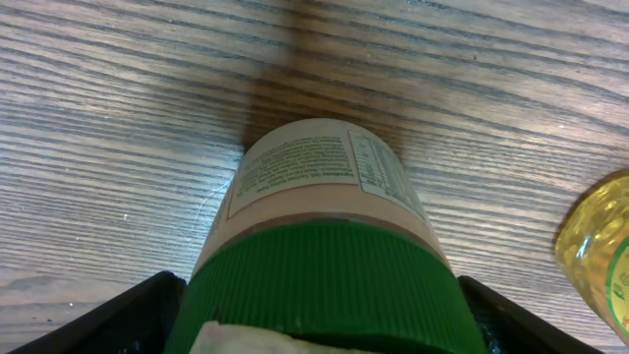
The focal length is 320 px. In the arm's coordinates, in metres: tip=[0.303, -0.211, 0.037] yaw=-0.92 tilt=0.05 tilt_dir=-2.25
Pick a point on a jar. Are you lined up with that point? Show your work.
Jar: pixel (324, 187)
Spot straight below the gripper: (312, 205)
Error right in the picture ≈ 0.003 m
Error up in the picture ≈ 0.034 m
Picture right, in the arm's axes = (cos(yaw), sin(yaw)) = (cos(-0.92), sin(-0.92)) = (0.606, -0.796)
Picture up, in the arm's axes = (-sin(yaw), cos(yaw)) = (0.796, 0.606)
Move = error right × picture right + error up × picture up = 0.003 × (0.606, -0.796) + 0.034 × (0.796, 0.606) = (0.029, 0.018) m
Target = tip + move = (0.303, -0.211) + (0.029, 0.018) = (0.332, -0.193) m
Distance to move = √(0.029² + 0.018²) = 0.034 m
Lined up (within 0.02 m)? 0.034 ≥ 0.02, so no
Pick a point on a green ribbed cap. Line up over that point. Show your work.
Green ribbed cap: pixel (324, 280)
Spot straight below the gripper: (312, 205)
Error right in the picture ≈ 0.002 m
Error up in the picture ≈ 0.030 m (measured parallel to the ground, though from here the point appears below the landing spot)
Picture right, in the arm's axes = (cos(yaw), sin(yaw)) = (cos(-0.92), sin(-0.92)) = (0.606, -0.796)
Picture up, in the arm's axes = (-sin(yaw), cos(yaw)) = (0.796, 0.606)
Move = error right × picture right + error up × picture up = 0.002 × (0.606, -0.796) + 0.030 × (0.796, 0.606) = (0.025, 0.017) m
Target = tip + move = (0.303, -0.211) + (0.025, 0.017) = (0.328, -0.194) m
Distance to move = √(0.025² + 0.017²) = 0.030 m
Lined up before moving (within 0.02 m)? 0.030 ≥ 0.02, so no
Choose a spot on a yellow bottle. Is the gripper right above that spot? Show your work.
Yellow bottle: pixel (595, 257)
Spot straight below the gripper: (312, 205)
Error right in the picture ≈ 0.111 m
Error up in the picture ≈ -0.011 m
Picture right, in the arm's axes = (cos(yaw), sin(yaw)) = (cos(-0.92), sin(-0.92)) = (0.606, -0.796)
Picture up, in the arm's axes = (-sin(yaw), cos(yaw)) = (0.796, 0.606)
Move = error right × picture right + error up × picture up = 0.111 × (0.606, -0.796) + (-0.011) × (0.796, 0.606) = (0.059, -0.095) m
Target = tip + move = (0.303, -0.211) + (0.059, -0.095) = (0.362, -0.306) m
Distance to move = √(0.059² + (-0.095)²) = 0.112 m
Lined up (within 0.02 m)? 0.112 ≥ 0.02, so no
